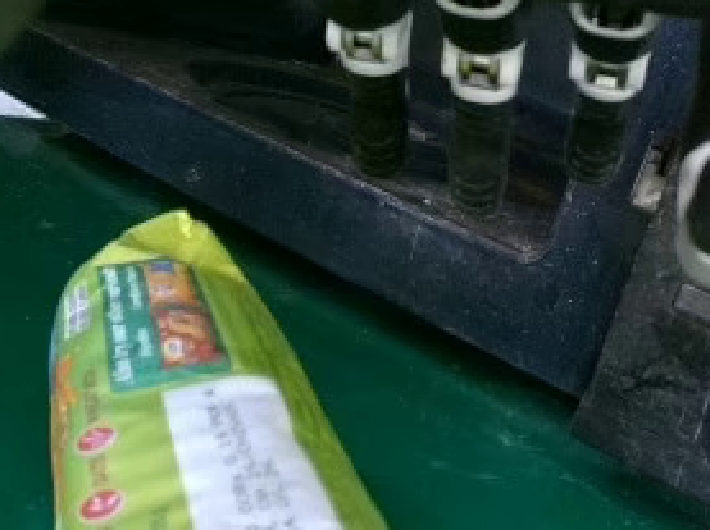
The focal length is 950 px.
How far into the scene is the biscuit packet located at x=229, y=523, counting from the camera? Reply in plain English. The z-distance from the camera to the biscuit packet located at x=229, y=523 is 4.3 in.
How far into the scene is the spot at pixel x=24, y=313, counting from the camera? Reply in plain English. The z-distance from the camera to the spot at pixel x=24, y=313 is 10.1 in.
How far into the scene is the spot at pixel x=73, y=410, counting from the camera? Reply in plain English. The z-distance from the camera to the spot at pixel x=73, y=410 is 5.6 in.
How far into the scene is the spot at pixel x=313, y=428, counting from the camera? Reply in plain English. The z-distance from the camera to the spot at pixel x=313, y=428 is 5.7 in.
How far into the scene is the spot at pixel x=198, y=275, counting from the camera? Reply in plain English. The z-distance from the camera to the spot at pixel x=198, y=275 is 7.2 in.
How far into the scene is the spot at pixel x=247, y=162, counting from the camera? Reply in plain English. The z-distance from the camera to the spot at pixel x=247, y=162 is 13.8 in.
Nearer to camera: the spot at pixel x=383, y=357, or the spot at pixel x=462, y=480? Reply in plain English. From the camera's viewpoint, the closer of the spot at pixel x=383, y=357 and the spot at pixel x=462, y=480 is the spot at pixel x=462, y=480.
